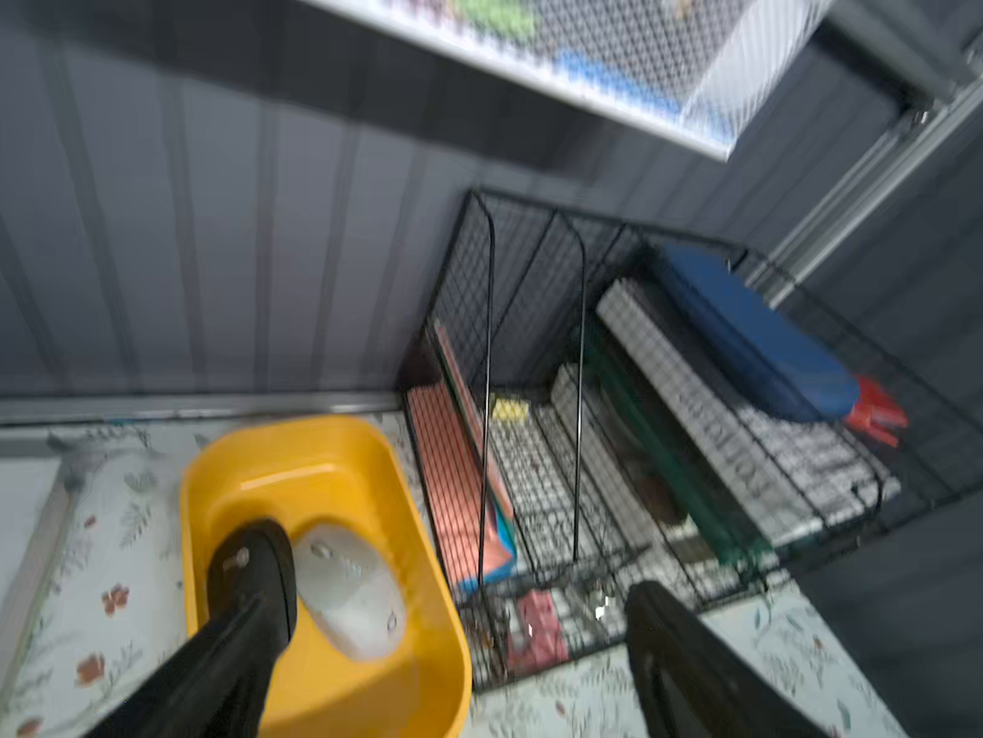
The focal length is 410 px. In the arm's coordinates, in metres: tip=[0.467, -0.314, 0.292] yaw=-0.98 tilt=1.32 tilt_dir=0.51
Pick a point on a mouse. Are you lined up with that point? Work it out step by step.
Mouse: at (346, 585)
Going straight down, the gripper lands: below the picture
Error right in the picture ≈ -0.006 m
Error up in the picture ≈ 0.091 m
Picture right, in the arm's axes = (cos(yaw), sin(yaw)) = (cos(-0.98), sin(-0.98)) = (0.557, -0.830)
Picture up, in the arm's axes = (-sin(yaw), cos(yaw)) = (0.830, 0.557)
Move = error right × picture right + error up × picture up = -0.006 × (0.557, -0.830) + 0.091 × (0.830, 0.557) = (0.072, 0.056) m
Goal = tip + move = (0.467, -0.314) + (0.072, 0.056) = (0.539, -0.258) m
Distance to move = √(0.072² + 0.056²) = 0.091 m
Lined up (within 0.02 m)? 0.091 ≥ 0.02, so no
